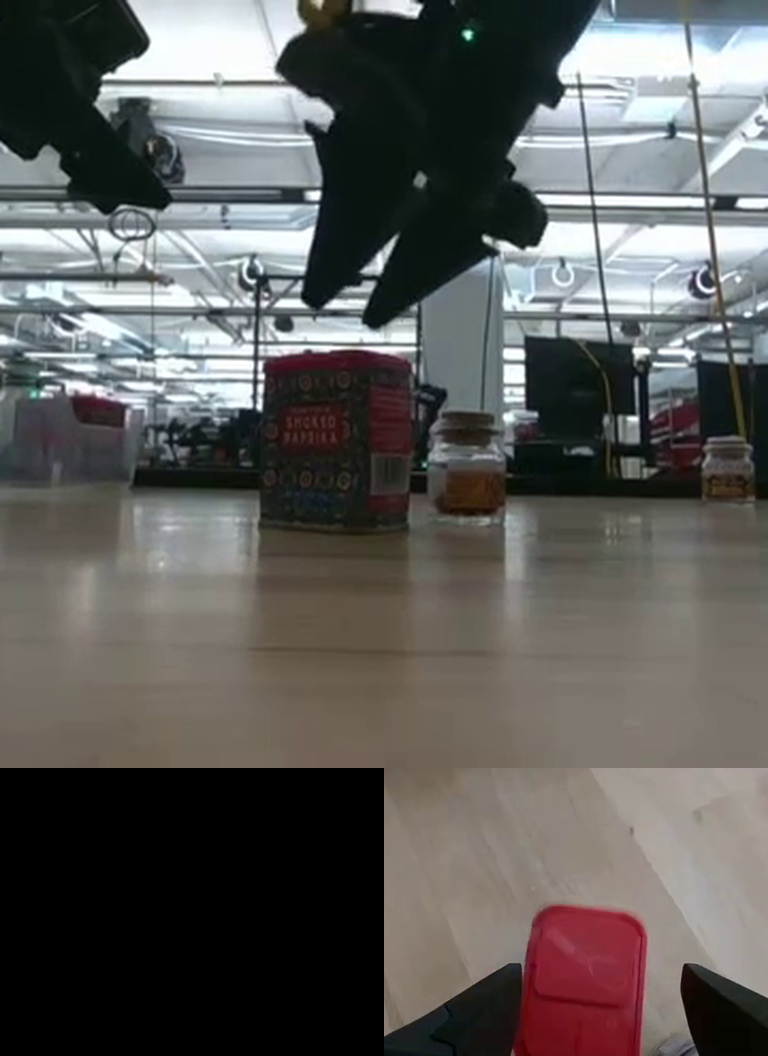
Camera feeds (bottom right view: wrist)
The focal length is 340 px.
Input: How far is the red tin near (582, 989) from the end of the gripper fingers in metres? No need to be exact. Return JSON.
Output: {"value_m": 0.02}
